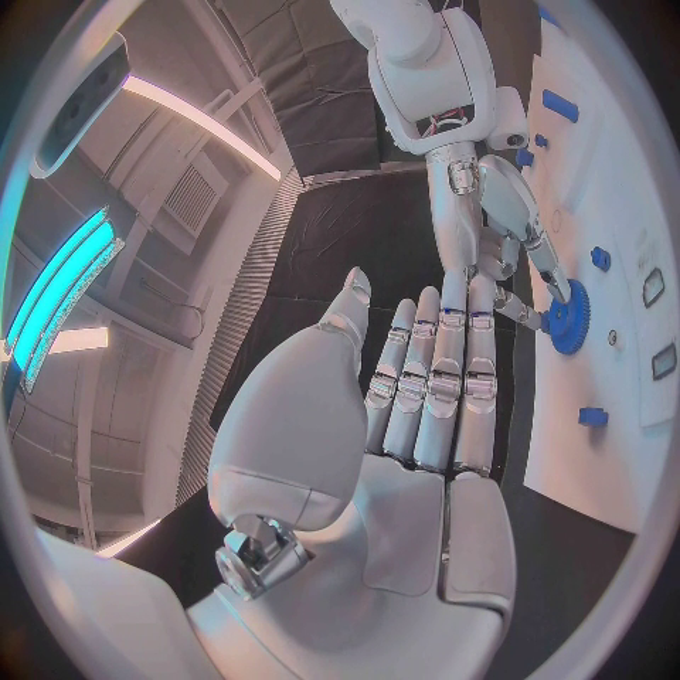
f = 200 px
The spot at (359, 165) has a depth from the camera of 3.5 feet.
The spot at (206, 378) is at a depth of 4.1 feet.
The 3D distance between the spot at (217, 180) and the spot at (233, 292) comes to 4.3 feet.
The photo places the spot at (233, 292) at a depth of 4.5 feet.
The depth at the spot at (210, 288) is 5.1 feet.
In terms of distance to the camera, between the spot at (177, 228) and the spot at (386, 301) the larger belongs to the spot at (177, 228).
The range from the camera to the spot at (217, 180) is 5.4 feet.
The distance from the spot at (359, 165) to the spot at (177, 228) is 6.1 feet.
